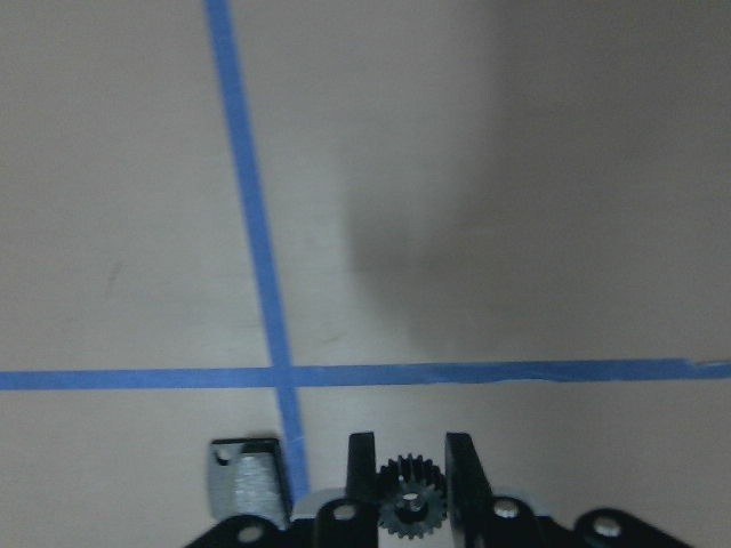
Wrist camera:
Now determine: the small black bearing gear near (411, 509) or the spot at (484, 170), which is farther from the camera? the spot at (484, 170)
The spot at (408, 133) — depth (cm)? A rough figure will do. 21 cm
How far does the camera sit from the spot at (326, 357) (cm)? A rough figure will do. 24 cm
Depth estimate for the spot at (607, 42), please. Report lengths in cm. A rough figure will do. 20 cm
